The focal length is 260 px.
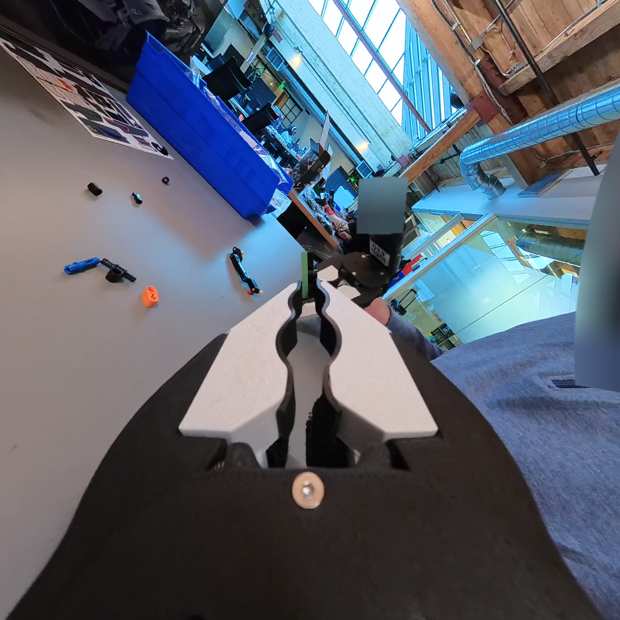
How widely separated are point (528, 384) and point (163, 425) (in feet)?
0.84

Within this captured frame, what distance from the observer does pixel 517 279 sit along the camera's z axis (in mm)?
3407

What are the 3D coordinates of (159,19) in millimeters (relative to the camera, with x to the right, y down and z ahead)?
(-261, -502, 450)

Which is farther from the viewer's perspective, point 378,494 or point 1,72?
point 1,72

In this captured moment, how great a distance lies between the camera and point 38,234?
0.555 ft

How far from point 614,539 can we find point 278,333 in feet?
0.74

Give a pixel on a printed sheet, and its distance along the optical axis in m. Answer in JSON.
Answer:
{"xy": [77, 97], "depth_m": 0.320}

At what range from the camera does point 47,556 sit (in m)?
0.09

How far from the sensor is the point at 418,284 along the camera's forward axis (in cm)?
438.0

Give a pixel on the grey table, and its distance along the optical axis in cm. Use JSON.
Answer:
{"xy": [100, 352], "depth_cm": 15.1}

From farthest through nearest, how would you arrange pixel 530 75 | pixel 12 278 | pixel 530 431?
pixel 530 75 > pixel 530 431 > pixel 12 278

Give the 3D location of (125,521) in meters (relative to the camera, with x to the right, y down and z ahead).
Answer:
(-0.034, 0.039, 0.049)

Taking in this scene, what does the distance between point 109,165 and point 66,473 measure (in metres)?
0.30

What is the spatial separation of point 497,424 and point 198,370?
23.6 centimetres

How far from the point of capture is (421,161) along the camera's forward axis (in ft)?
11.88

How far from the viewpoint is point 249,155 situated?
1.467 feet

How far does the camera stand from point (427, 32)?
3.14 metres

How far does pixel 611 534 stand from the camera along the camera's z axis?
0.483 ft

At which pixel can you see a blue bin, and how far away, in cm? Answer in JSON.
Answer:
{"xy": [201, 134], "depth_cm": 44.3}

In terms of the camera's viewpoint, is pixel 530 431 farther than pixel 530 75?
No
